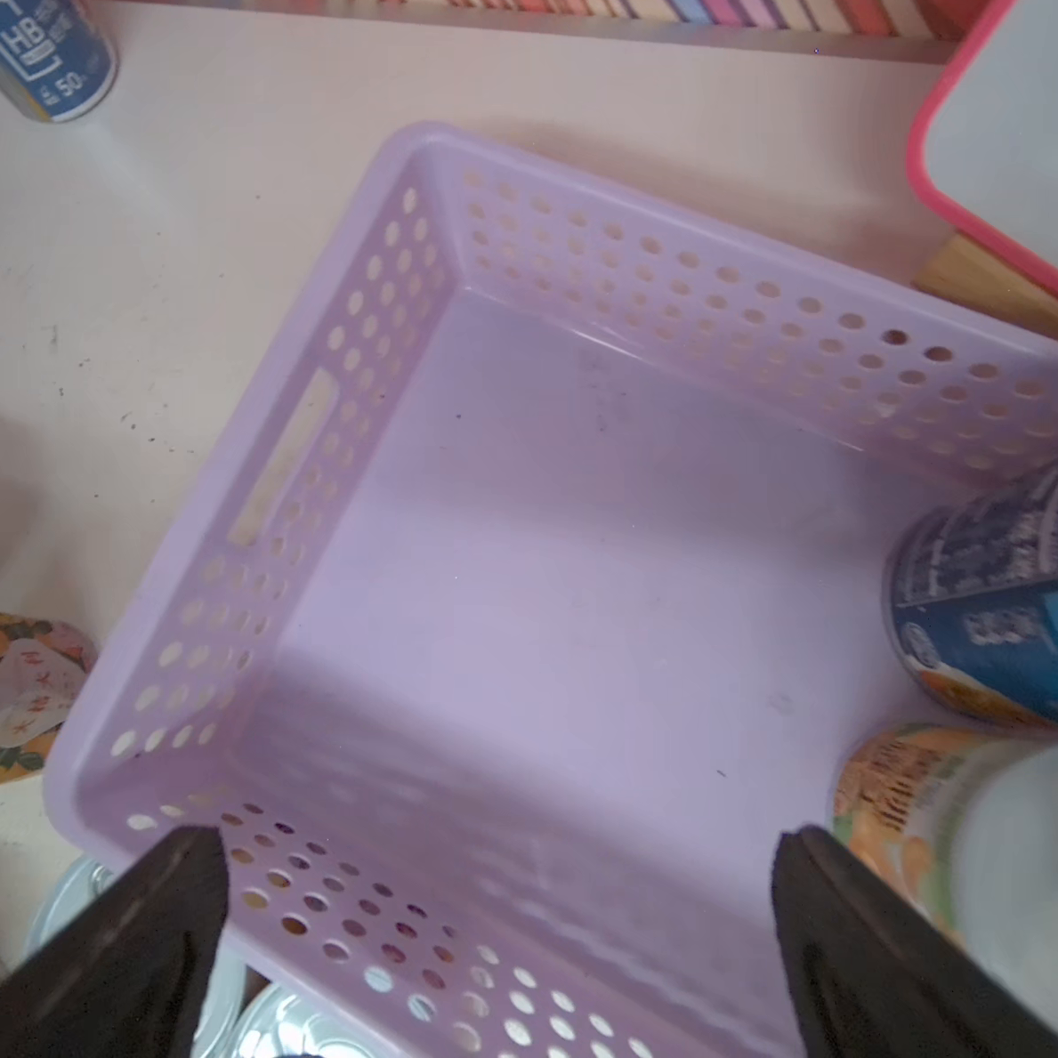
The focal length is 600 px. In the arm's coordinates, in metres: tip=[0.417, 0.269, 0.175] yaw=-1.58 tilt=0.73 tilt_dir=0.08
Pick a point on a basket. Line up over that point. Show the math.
Basket: pixel (500, 659)
Spot straight below the gripper: (543, 759)
Error right in the picture ≈ -0.019 m
Error up in the picture ≈ 0.038 m
Picture right, in the arm's axes = (cos(yaw), sin(yaw)) = (cos(-1.58), sin(-1.58)) = (-0.009, -1.000)
Picture up, in the arm's axes = (-sin(yaw), cos(yaw)) = (1.000, -0.009)
Move = error right · picture right + error up · picture up = -0.019 · (-0.009, -1.000) + 0.038 · (1.000, -0.009) = (0.038, 0.019) m
Target = tip + move = (0.417, 0.269) + (0.038, 0.019) = (0.455, 0.288) m
Length of the move = √(0.038² + 0.019²) = 0.042 m
Already lined up (within 0.02 m)? 0.042 ≥ 0.02, so no
